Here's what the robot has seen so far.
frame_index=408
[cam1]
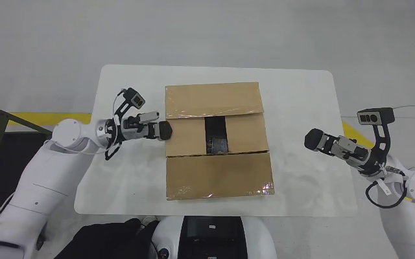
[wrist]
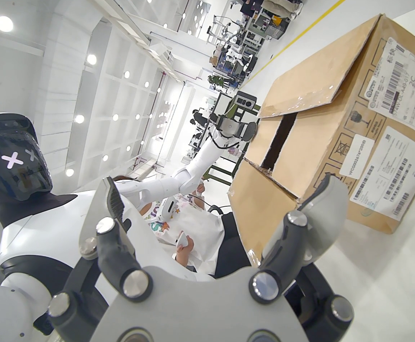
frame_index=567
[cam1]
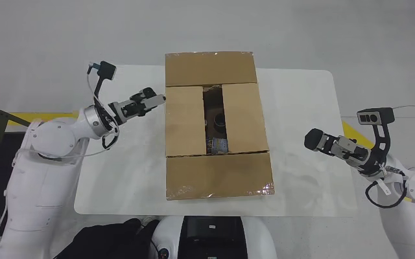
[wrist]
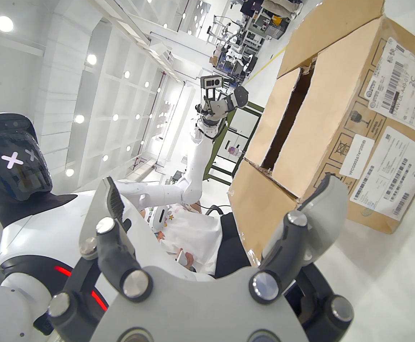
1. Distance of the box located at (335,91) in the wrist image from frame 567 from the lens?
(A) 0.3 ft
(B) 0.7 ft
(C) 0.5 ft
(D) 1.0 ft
(B)
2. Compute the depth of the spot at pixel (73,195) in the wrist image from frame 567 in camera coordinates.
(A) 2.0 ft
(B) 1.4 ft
(B)
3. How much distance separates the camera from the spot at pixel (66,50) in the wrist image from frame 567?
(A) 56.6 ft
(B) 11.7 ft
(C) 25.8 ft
(B)
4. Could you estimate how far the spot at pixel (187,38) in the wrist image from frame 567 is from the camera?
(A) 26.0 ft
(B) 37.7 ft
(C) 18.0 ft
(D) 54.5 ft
(C)
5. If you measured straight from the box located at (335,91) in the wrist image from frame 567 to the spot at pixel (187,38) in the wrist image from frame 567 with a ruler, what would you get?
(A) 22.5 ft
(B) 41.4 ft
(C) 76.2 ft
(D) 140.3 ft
(A)
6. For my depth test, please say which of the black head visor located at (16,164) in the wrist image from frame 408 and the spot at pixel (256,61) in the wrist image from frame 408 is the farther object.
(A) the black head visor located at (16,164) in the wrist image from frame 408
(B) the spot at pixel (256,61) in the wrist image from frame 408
(B)
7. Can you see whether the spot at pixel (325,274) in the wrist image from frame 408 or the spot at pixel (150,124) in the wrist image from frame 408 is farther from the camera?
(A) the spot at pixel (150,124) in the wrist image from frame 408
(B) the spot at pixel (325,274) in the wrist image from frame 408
(A)
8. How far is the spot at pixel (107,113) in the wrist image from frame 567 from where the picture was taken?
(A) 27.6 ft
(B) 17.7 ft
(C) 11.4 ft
(B)
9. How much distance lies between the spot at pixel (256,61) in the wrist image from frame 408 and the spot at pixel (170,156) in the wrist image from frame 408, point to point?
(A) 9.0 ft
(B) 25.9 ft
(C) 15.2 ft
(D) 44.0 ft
(C)
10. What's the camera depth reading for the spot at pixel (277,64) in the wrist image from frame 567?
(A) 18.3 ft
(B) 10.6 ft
(B)
